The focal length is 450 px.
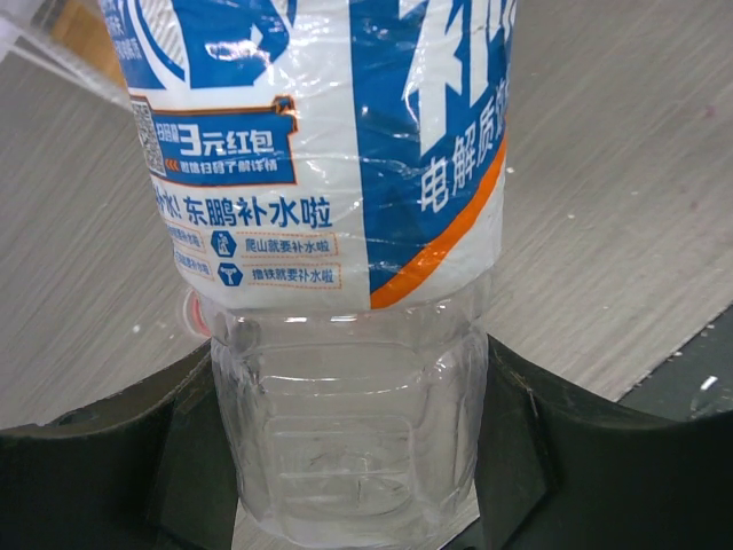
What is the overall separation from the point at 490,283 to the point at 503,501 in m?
0.29

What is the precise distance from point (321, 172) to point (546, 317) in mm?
338

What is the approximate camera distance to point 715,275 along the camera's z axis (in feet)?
1.10

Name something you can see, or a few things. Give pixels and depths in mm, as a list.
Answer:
- blue-white label (344,218): 71 mm

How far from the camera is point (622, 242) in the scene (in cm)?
35.2

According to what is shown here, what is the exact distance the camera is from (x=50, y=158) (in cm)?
49.4

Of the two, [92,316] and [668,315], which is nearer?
[668,315]

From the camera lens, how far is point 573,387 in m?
0.09

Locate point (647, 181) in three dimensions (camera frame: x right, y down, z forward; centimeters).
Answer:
(21.9, -7.5, 34.8)

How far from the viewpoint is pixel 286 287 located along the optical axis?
0.08 m

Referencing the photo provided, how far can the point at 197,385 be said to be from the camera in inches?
3.70

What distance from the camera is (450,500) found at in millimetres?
112

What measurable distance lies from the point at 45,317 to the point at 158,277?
0.15m

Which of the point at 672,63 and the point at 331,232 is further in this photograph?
the point at 672,63

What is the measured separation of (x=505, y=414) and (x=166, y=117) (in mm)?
85

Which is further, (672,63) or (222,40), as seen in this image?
(672,63)

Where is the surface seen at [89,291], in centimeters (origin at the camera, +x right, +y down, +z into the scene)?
(-29.8, 1.5, 47.9)

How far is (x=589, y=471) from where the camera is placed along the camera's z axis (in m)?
0.06
